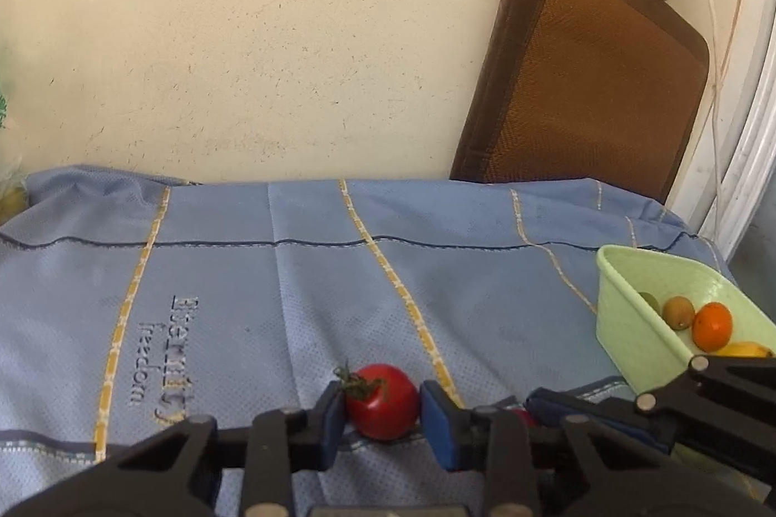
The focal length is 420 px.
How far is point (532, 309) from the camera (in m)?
0.265
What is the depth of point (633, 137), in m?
0.424
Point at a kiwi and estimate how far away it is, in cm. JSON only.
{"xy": [677, 312], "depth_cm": 26.6}
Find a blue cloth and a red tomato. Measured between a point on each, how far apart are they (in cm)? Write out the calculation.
Blue cloth: at (245, 302), depth ≈ 21.4 cm
Red tomato: at (382, 402), depth ≈ 13.7 cm
Offset across the image ≈ 8.2 cm
Depth offset = 21.4 - 13.7 = 7.7 cm
Distance = √(offset across the image² + depth offset²) = √(8.2² + 7.7²) = 11.2 cm
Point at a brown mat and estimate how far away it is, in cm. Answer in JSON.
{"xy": [584, 80], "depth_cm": 35.2}
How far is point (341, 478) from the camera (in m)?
0.141
